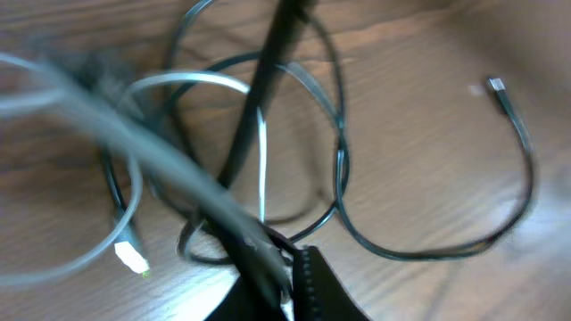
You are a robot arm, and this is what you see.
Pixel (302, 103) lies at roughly 20.8 cm from the camera.
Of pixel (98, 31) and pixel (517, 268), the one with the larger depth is pixel (517, 268).
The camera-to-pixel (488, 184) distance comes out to 26.0 cm.
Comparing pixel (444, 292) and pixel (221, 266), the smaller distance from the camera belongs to pixel (221, 266).
